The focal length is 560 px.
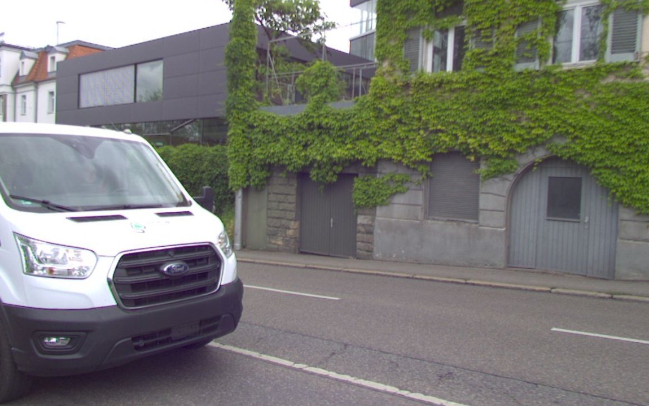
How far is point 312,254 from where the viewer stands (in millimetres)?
14853

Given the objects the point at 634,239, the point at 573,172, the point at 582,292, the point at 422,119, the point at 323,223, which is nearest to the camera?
the point at 582,292

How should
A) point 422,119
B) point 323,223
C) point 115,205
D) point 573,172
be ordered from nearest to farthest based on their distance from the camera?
point 115,205, point 573,172, point 422,119, point 323,223

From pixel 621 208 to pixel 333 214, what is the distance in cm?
653

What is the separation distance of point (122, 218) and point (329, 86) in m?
9.94

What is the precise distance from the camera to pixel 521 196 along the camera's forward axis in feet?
37.5

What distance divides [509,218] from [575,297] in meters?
2.87

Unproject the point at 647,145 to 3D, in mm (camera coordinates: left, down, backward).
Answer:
(-5442, -949, -9774)

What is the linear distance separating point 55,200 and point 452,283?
7259 millimetres

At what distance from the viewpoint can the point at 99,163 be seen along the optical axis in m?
6.21

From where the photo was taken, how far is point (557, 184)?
36.0ft

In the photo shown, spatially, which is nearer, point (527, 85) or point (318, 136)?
point (527, 85)

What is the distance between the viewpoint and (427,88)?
12.4 metres

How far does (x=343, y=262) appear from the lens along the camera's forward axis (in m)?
13.2

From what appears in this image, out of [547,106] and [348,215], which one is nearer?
[547,106]

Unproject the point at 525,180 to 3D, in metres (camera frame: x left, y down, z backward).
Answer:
(-3.99, -0.42, -11.38)

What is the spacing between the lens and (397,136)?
504 inches

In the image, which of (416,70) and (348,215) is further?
(348,215)

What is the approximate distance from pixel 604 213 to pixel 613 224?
231 mm

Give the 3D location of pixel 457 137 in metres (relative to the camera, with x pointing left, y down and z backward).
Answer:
(-2.79, -1.34, -11.96)

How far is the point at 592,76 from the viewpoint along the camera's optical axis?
33.9 ft

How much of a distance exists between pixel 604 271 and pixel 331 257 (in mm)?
6031

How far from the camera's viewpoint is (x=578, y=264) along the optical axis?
10.8 metres
